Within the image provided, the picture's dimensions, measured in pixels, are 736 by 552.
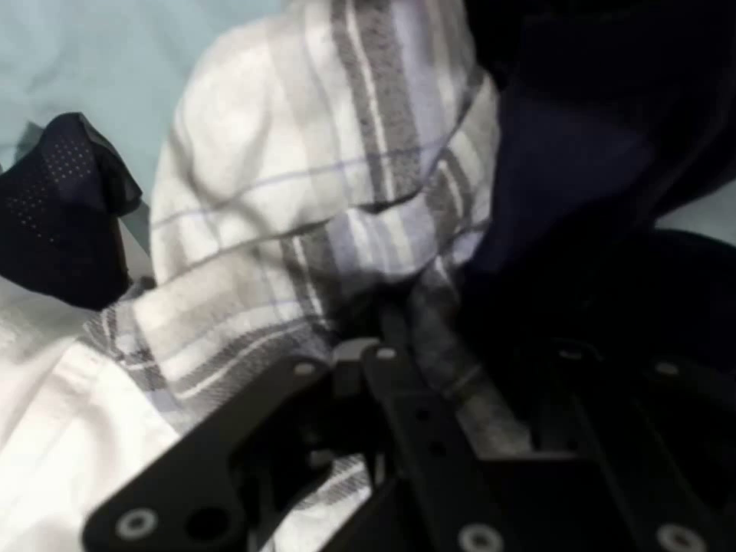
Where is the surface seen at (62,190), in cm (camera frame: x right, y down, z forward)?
(-13.7, -3.8, 24.7)

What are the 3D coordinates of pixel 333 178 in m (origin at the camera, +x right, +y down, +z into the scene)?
(-0.009, -0.026, 0.148)

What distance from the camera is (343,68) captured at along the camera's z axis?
142mm

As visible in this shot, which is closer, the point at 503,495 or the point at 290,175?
the point at 503,495

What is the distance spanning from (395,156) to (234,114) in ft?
0.14

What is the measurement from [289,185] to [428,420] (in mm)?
78

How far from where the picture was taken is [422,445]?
9.0 cm

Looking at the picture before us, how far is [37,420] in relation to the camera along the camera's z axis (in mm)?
184

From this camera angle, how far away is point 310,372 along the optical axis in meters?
0.12

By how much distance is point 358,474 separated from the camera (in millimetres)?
145

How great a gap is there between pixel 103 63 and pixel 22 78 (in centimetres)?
4.5

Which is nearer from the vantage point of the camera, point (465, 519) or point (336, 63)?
point (465, 519)

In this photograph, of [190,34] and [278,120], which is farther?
[190,34]

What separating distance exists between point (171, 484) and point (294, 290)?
72 millimetres

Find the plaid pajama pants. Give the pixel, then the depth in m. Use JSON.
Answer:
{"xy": [280, 154], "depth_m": 0.148}

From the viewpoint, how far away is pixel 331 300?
153 millimetres

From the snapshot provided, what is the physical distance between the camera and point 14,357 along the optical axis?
0.18 m

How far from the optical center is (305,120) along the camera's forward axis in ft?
0.48
